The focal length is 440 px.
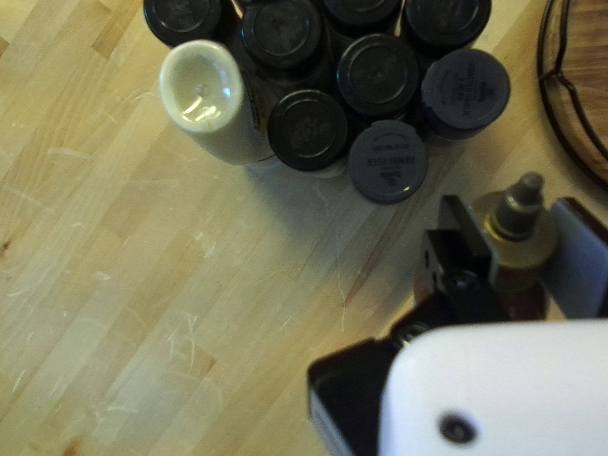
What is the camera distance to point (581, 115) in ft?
0.868

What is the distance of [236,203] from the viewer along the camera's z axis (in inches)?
13.76

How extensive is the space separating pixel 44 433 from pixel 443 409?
1.346 ft

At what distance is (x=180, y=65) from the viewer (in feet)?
0.687

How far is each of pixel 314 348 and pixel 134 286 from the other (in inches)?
5.98

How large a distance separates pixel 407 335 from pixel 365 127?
15.1 cm

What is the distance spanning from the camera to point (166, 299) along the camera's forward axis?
0.361 metres

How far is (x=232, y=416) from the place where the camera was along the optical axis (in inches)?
14.15

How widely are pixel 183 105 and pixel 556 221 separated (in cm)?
16.5

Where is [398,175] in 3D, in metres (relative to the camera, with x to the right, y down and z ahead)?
(0.048, -0.027, 0.222)

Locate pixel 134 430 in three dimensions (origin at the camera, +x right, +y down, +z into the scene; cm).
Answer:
(-13.6, 16.3, 37.1)

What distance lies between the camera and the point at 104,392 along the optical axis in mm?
372

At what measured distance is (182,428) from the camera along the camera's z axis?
0.365 m

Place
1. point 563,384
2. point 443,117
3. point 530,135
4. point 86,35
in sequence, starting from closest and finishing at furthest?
point 563,384 < point 443,117 < point 530,135 < point 86,35

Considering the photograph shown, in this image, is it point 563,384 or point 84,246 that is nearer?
point 563,384

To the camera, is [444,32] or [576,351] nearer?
[576,351]

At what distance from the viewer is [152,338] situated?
36.4 centimetres

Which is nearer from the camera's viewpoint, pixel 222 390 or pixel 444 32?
pixel 444 32

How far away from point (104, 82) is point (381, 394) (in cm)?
34.8

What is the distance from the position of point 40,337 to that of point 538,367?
0.398m

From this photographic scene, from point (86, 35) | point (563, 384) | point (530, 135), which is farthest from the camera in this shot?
point (86, 35)

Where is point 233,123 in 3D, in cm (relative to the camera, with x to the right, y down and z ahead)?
(-3.3, -4.9, 21.2)

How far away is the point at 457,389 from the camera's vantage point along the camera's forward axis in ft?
0.254
